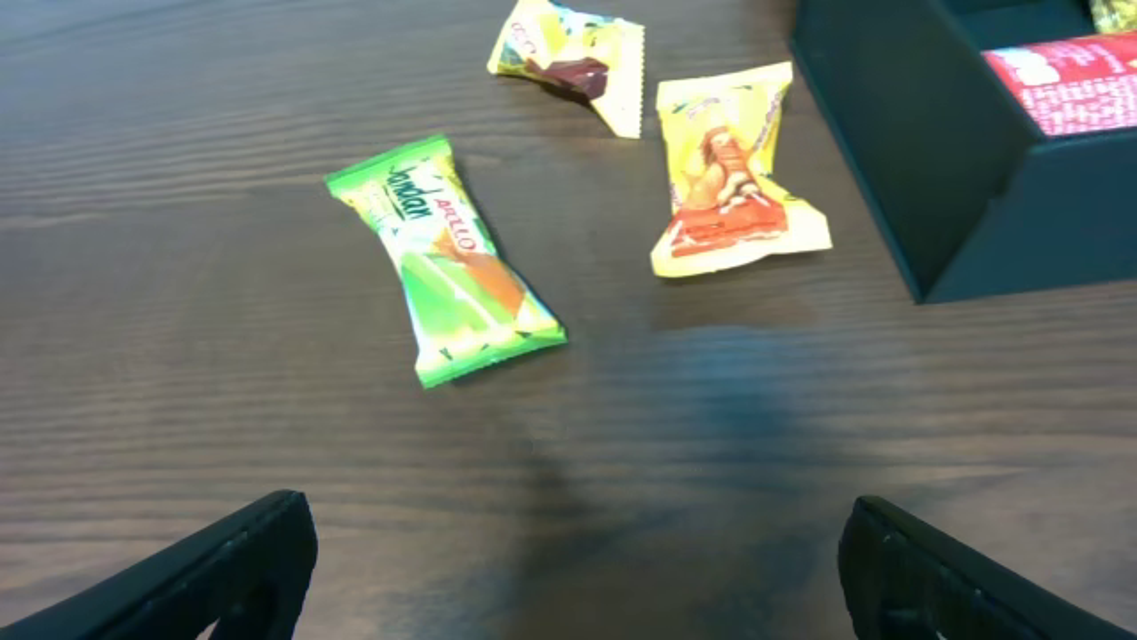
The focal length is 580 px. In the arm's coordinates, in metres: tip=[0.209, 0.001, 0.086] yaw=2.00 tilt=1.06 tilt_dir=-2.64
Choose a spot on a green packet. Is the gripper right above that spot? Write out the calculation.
Green packet: pixel (484, 320)
Spot straight below the gripper: (606, 614)
Offset right in the image ≈ -0.042 m
Offset up in the image ≈ 0.094 m
Image right, in the arm's axes = (cos(yaw), sin(yaw)) = (cos(2.00), sin(2.00)) = (-0.416, 0.909)
Image up, in the arm's axes = (-sin(yaw), cos(yaw)) = (-0.909, -0.416)
Move = offset right × image right + offset up × image up = -0.042 × (-0.416, 0.909) + 0.094 × (-0.909, -0.416) = (-0.068, -0.077) m
Target = tip + move = (0.209, 0.001) + (-0.068, -0.077) = (0.141, -0.076) m
Length of the move = √((-0.068)² + (-0.077)²) = 0.103 m
Lined up (within 0.02 m)? 0.103 ≥ 0.02, so no
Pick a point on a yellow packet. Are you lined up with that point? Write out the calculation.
Yellow packet: pixel (739, 221)
Spot straight below the gripper: (606, 614)
Offset right in the image ≈ 0.054 m
Offset up in the image ≈ 0.128 m
Image right, in the arm's axes = (cos(yaw), sin(yaw)) = (cos(2.00), sin(2.00)) = (-0.416, 0.909)
Image up, in the arm's axes = (-sin(yaw), cos(yaw)) = (-0.909, -0.416)
Move = offset right × image right + offset up × image up = 0.054 × (-0.416, 0.909) + 0.128 × (-0.909, -0.416) = (-0.139, -0.004) m
Target = tip + move = (0.209, 0.001) + (-0.139, -0.004) = (0.070, -0.003) m
Length of the move = √((-0.139)² + (-0.004)²) = 0.139 m
Lined up (within 0.02 m)? 0.139 ≥ 0.02, so no
